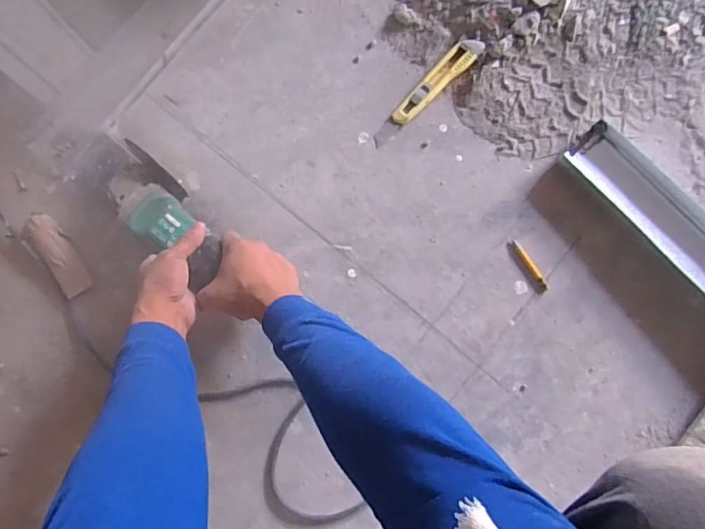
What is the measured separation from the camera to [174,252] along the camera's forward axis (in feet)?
1.783

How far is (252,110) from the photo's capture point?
0.681 m

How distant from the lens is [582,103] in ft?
2.260

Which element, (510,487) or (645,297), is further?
(645,297)

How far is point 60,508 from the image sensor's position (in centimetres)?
29.9

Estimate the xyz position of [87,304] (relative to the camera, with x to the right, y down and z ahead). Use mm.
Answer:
(-357, 53, 643)

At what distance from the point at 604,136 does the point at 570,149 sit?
49mm

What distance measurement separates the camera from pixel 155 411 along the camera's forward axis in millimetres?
375

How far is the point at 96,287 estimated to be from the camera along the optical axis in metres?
0.645

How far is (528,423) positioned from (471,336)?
5.24 inches

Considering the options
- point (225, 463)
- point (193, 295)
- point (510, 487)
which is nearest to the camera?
point (510, 487)

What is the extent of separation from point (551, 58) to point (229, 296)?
1.769ft

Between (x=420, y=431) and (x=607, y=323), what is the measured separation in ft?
1.419

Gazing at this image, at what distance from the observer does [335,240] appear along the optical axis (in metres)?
0.667

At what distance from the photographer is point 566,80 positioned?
690 millimetres

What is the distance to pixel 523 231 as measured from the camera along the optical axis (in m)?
0.673

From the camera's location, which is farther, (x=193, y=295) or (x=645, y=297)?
(x=645, y=297)

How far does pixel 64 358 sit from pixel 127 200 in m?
0.243

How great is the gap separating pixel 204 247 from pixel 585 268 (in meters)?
0.494

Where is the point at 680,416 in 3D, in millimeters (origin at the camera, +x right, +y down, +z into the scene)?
(423, 196, 652)

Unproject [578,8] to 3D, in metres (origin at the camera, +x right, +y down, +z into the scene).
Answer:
(0.306, -0.348, 0.687)

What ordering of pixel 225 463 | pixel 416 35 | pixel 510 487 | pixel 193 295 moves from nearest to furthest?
pixel 510 487 → pixel 193 295 → pixel 225 463 → pixel 416 35

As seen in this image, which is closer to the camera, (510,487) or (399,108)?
(510,487)
